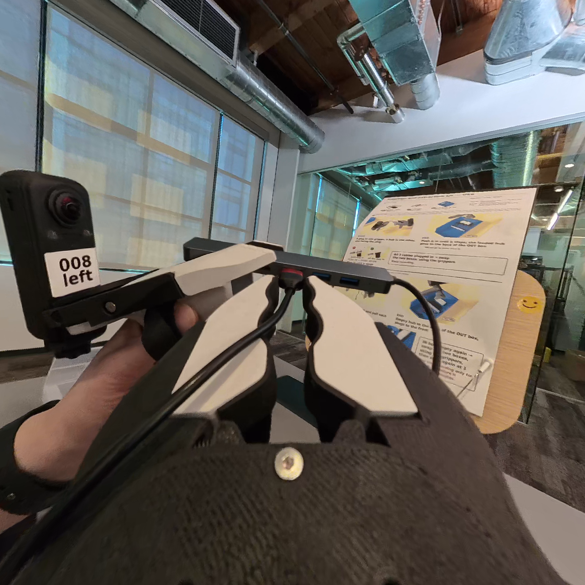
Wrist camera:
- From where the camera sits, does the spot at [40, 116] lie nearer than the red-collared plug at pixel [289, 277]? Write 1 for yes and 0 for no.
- 0
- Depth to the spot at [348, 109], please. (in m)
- About 2.909 m
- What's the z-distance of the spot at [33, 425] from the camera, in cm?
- About 14.0 cm
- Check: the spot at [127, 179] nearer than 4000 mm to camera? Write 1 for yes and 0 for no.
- 1
